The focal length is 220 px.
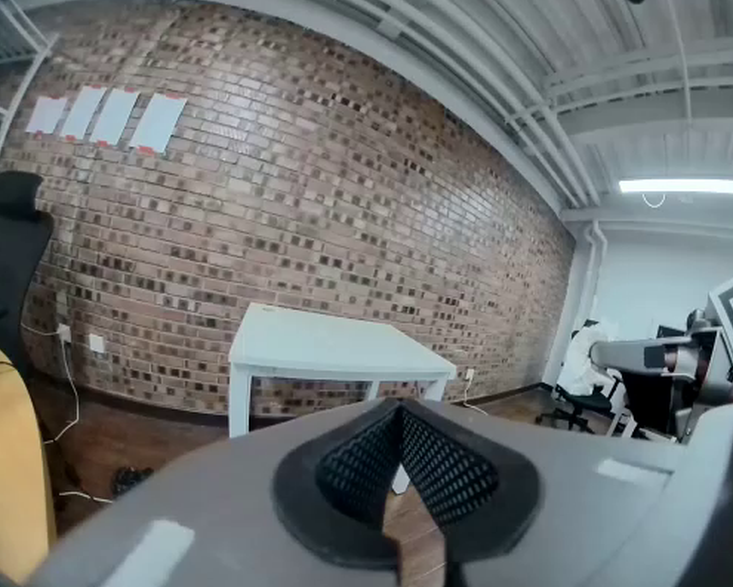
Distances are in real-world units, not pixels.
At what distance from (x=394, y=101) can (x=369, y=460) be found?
5.470ft

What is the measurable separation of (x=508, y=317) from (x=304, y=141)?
224.2 centimetres

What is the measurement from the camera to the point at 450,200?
142.9cm

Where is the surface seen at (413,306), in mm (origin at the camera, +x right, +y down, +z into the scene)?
(314, 85, 1457)

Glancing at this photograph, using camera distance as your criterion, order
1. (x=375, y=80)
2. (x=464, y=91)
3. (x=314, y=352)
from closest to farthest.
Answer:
(x=314, y=352)
(x=375, y=80)
(x=464, y=91)

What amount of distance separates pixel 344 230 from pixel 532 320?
7.835 feet

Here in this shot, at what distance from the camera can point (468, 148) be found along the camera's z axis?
1415 mm

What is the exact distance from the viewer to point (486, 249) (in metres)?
1.656

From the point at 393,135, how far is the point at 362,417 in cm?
150.3

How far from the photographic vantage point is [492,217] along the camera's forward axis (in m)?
1.628

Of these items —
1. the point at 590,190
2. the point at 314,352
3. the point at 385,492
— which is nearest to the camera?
the point at 385,492

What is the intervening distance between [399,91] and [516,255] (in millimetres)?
1737

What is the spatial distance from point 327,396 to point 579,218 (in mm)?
3293

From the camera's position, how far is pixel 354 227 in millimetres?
1209

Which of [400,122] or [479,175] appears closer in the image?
[400,122]

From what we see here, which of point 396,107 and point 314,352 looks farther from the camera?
point 396,107

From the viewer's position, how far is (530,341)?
7.439 feet

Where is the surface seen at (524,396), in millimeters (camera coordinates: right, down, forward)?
(2011, 1366, 2312)

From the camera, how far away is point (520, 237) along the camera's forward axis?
1.838 metres

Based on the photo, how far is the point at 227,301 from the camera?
1025 millimetres

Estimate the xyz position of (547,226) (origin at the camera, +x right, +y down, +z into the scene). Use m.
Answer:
(2.091, -0.791, 2.037)

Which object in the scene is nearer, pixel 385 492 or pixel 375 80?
pixel 385 492

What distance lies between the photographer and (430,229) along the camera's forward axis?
140.2 centimetres
